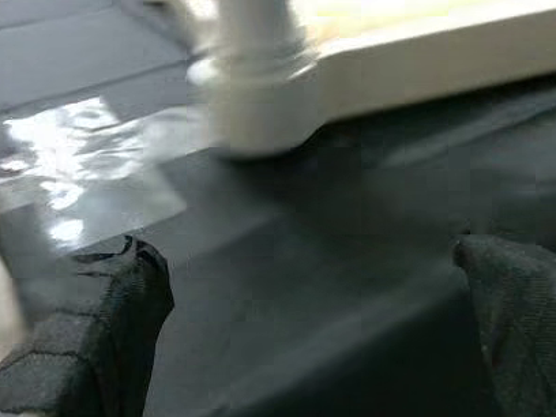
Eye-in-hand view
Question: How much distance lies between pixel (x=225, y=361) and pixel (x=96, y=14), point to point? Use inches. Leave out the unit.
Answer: 16.7

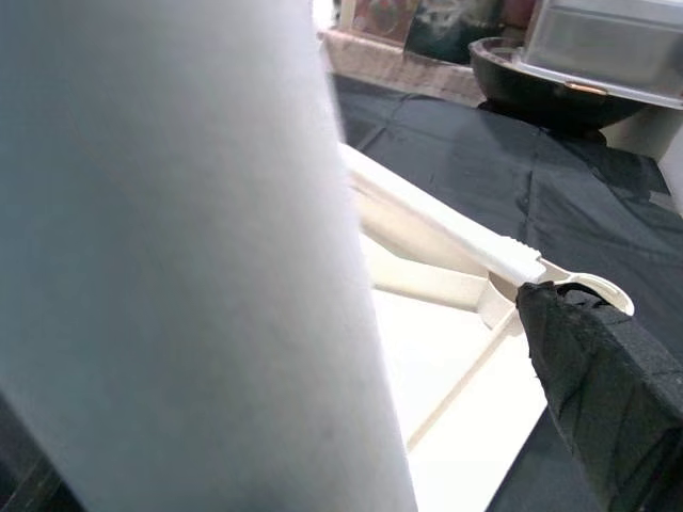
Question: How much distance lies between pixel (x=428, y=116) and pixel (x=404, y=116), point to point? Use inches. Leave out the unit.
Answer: 1.7

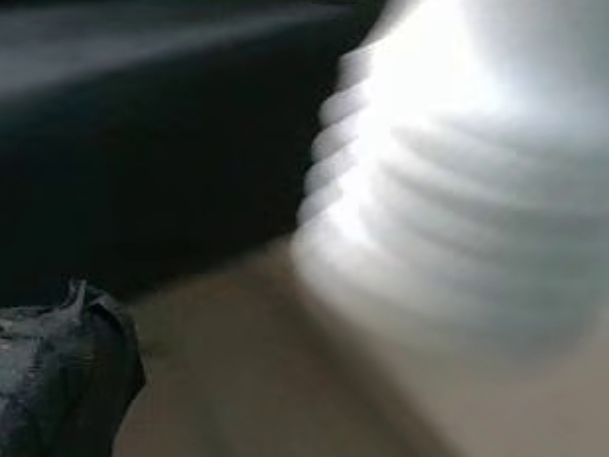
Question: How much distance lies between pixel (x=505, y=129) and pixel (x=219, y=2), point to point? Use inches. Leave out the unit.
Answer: 7.3

